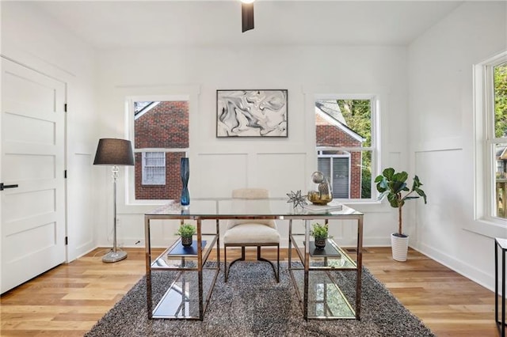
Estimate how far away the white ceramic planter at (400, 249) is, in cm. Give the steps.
Edge pixels: (399, 234), (399, 261)
True size ≈ 32.7 cm
Size in pixels = 261 − 234 = 27 px
Focal length ≈ 230 px
Distance = focal length × true size ÷ size in pixels = 230 × 32.7 ÷ 27 = 278.6 cm
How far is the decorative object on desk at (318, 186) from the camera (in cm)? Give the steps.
Edge pixels: (319, 171), (319, 205)
True size ≈ 27.5 cm
Size in pixels = 205 − 171 = 34 px
Distance = focal length × true size ÷ size in pixels = 230 × 27.5 ÷ 34 = 186.0 cm
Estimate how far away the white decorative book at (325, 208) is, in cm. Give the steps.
Edge pixels: (303, 209), (342, 207)
True size ≈ 30.4 cm
Size in pixels = √((342 − 303)² + (209 − 207)²) = 39 px
Distance = focal length × true size ÷ size in pixels = 230 × 30.4 ÷ 39 = 179.3 cm
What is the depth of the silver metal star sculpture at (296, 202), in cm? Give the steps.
Edge pixels: (298, 190), (298, 212)
True size ≈ 18.9 cm
Size in pixels = 212 − 190 = 22 px
Distance = focal length × true size ÷ size in pixels = 230 × 18.9 ÷ 22 = 197.6 cm
